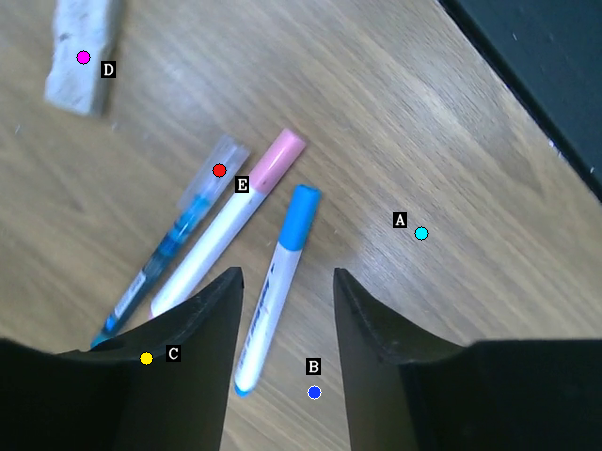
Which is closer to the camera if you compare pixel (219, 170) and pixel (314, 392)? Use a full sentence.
Comparing how far pixel (219, 170) and pixel (314, 392) are from the camera, the nearer is pixel (219, 170).
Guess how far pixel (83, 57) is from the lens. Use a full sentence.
In this image, the depth of pixel (83, 57) is roughly 15.3 cm.
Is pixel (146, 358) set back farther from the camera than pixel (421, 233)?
No.
